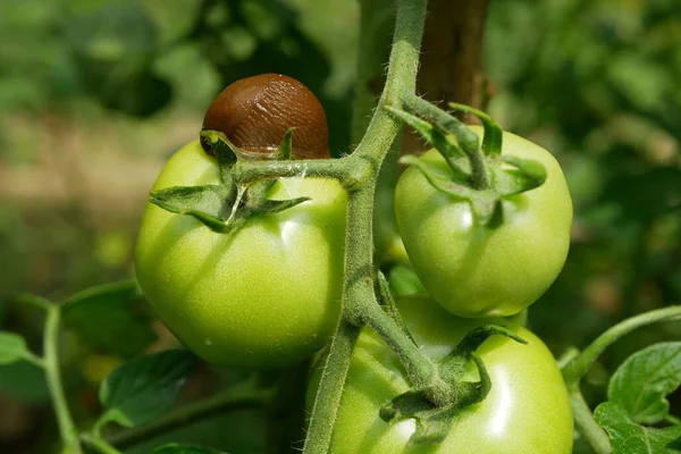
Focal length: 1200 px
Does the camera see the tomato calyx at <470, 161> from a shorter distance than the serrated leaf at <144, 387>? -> Yes
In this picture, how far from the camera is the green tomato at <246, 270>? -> The green tomato at <246, 270> sits about 32.6cm away.
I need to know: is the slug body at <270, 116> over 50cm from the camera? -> No
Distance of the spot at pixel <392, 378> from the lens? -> The depth is 32.1cm.
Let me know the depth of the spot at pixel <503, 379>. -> I'd say 32.0cm.
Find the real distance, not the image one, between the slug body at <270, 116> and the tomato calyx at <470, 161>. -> Around 6.9cm.
